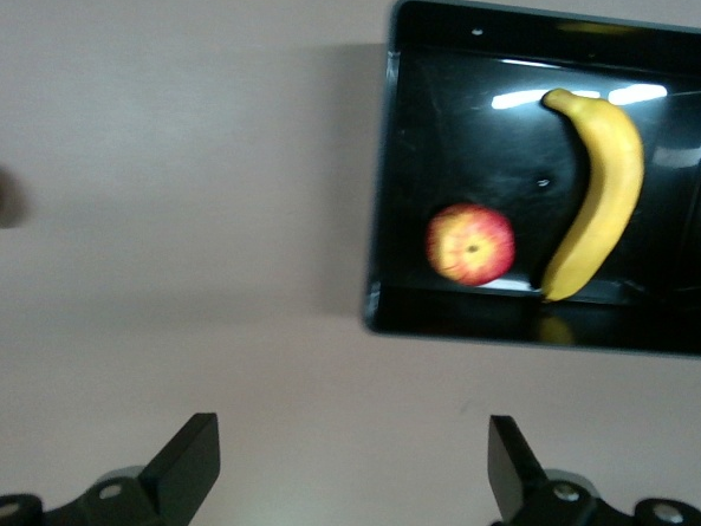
To aim the arm at the banana at (610, 137), jog it eight inches right and six inches up.
Along the gripper's pointing direction, the apple lies ahead of the fingertips by nine inches.
Pointing the fingers straight at the apple calls for a shift of three inches right and three inches up.
Along where the gripper points, the separation between its tips and the banana at (610, 137) is nine inches.
